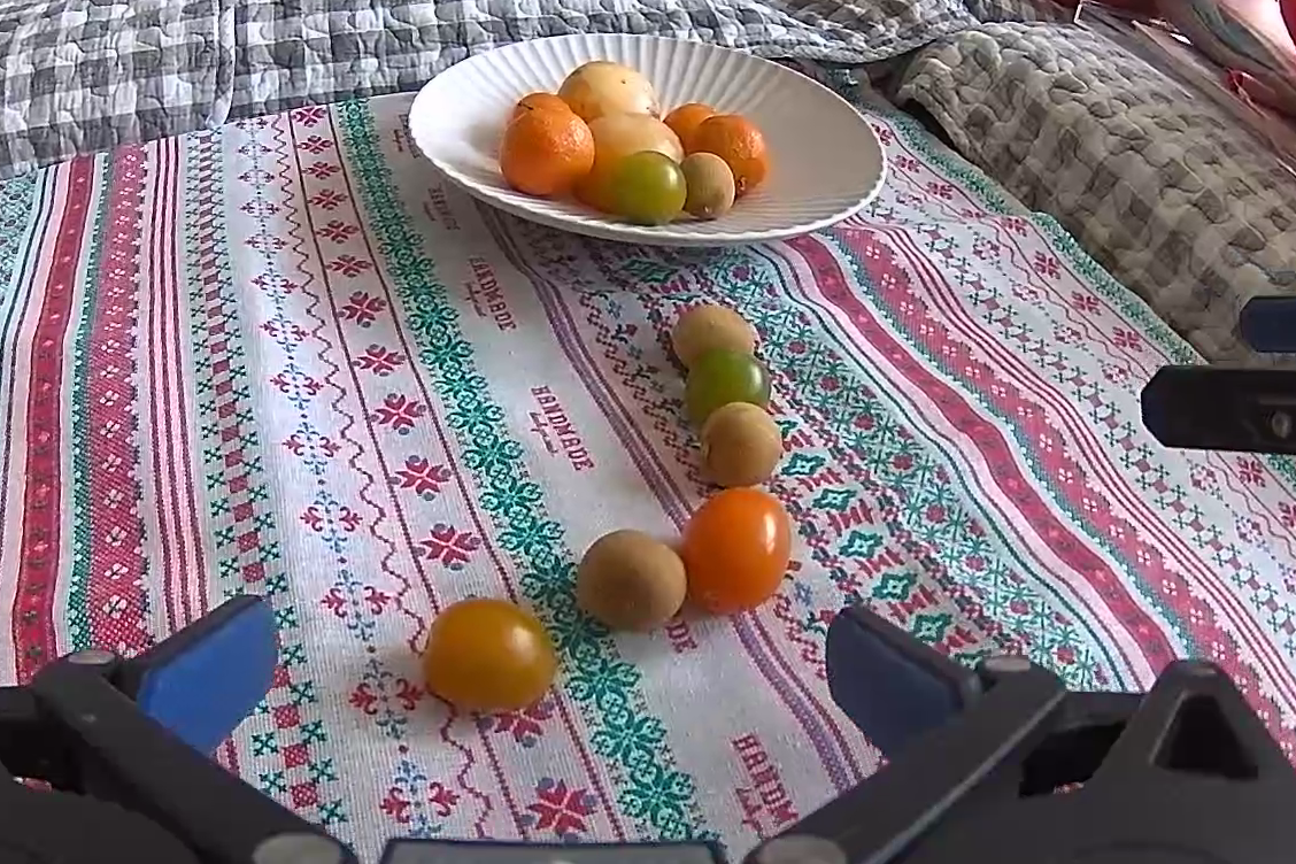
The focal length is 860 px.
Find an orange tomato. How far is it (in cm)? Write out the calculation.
Position in the image: (734, 546)
Opposite edges: (726, 489), (749, 608)
Apparent size = √((749 - 726)² + (608 - 489)²) = 121 px
True size ≈ 3.3 cm
Distance from the camera = focal length · true size / apparent size = 860 · 3.3 / 121 = 23.5 cm
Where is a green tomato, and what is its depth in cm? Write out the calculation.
Position in the image: (727, 375)
Opposite edges: (685, 392), (765, 370)
Apparent size = √((765 - 685)² + (392 - 370)²) = 83 px
True size ≈ 2.8 cm
Distance from the camera = focal length · true size / apparent size = 860 · 2.8 / 83 = 29.0 cm
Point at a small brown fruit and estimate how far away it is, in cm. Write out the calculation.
Position in the image: (632, 581)
Opposite edges: (582, 558), (680, 606)
Apparent size = √((680 - 582)² + (606 - 558)²) = 109 px
True size ≈ 2.8 cm
Distance from the camera = focal length · true size / apparent size = 860 · 2.8 / 109 = 22.1 cm
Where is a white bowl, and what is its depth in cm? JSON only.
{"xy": [823, 152], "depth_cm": 37.2}
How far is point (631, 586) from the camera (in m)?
0.22
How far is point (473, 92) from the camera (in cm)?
39.7
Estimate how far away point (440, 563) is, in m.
0.24
